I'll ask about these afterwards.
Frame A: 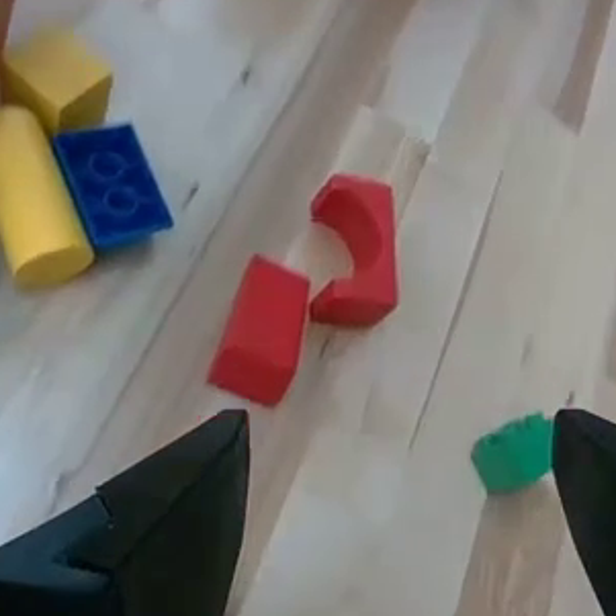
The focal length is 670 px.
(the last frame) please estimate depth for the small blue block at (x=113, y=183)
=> 257 mm
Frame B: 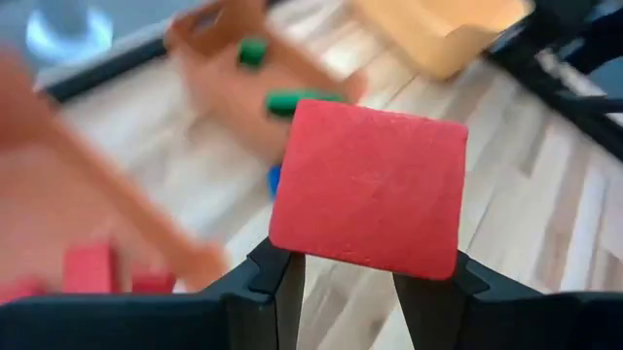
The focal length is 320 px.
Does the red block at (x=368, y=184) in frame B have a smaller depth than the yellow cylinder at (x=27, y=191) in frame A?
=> Yes
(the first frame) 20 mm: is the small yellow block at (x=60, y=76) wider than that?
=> Yes
